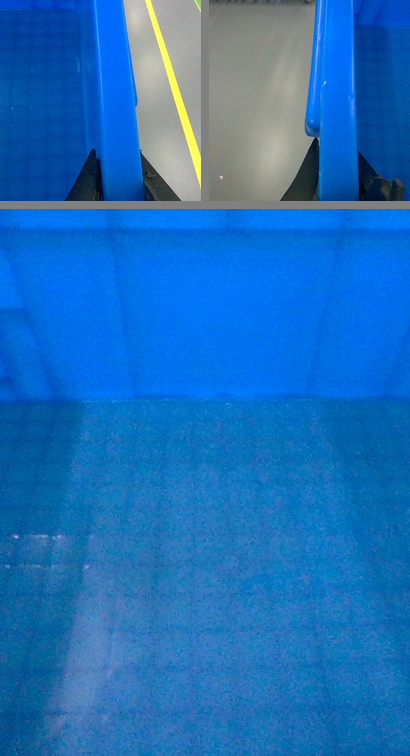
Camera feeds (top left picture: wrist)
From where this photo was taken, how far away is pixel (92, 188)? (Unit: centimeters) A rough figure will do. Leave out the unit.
7
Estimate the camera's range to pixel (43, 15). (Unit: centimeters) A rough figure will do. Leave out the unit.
29
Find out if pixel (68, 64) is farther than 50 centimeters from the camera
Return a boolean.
false
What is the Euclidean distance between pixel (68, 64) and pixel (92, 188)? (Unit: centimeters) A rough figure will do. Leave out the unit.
22
